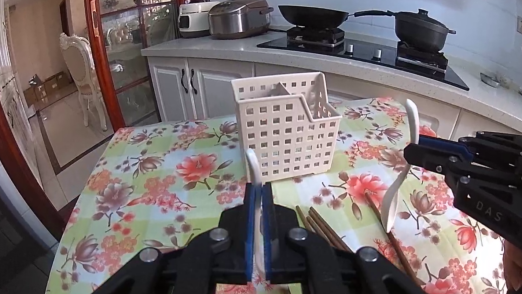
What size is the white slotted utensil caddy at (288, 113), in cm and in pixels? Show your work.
True span: about 16.1 cm
Edges: (283, 75), (296, 176)
Apparent span = sqrt((296 - 283)^2 + (176 - 75)^2) = 102 px
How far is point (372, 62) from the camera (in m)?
0.633
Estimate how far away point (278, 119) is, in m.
0.293
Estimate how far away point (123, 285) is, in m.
0.052
